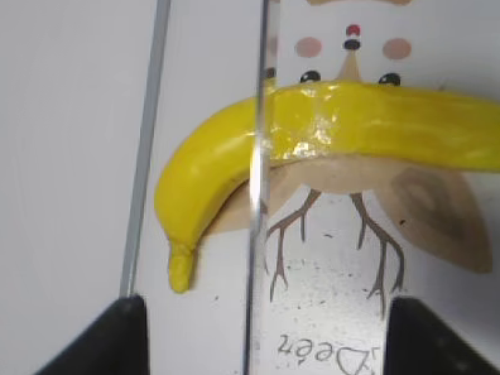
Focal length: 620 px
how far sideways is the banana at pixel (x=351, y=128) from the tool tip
In the left-right direction, the banana at pixel (x=351, y=128) is displaced from the claw by 3.9 centimeters to the right.
